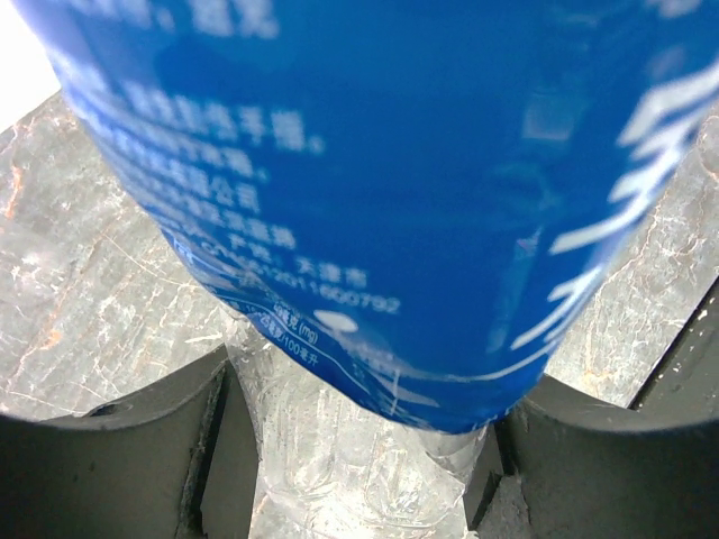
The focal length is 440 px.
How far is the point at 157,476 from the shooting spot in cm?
6.5

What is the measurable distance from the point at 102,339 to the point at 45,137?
10.74 inches

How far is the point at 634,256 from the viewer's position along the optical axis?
418 mm

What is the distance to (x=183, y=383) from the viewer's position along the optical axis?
86mm

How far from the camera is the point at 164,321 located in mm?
424

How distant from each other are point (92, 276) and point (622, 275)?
0.522m

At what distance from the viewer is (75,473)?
0.047 m

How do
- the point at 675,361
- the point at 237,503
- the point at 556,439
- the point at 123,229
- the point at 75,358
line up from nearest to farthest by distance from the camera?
the point at 556,439
the point at 237,503
the point at 675,361
the point at 75,358
the point at 123,229

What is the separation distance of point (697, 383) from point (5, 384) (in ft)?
2.054

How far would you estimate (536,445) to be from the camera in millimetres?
71

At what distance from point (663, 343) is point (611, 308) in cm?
5.1

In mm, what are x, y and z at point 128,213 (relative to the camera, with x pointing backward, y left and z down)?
(-469, 255, -62)

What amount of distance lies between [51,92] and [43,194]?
0.499 feet

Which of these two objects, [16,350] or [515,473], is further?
[16,350]

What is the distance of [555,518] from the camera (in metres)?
0.068

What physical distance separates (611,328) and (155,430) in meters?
0.418

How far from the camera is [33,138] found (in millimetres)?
515

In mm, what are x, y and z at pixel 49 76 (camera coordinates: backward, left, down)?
(-545, 395, -244)

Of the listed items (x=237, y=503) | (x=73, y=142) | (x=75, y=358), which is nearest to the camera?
(x=237, y=503)

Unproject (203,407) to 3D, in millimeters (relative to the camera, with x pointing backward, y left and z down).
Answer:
(-84, 31, 26)

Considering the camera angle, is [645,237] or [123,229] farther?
[123,229]

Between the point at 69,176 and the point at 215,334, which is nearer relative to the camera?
the point at 215,334

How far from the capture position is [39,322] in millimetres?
431
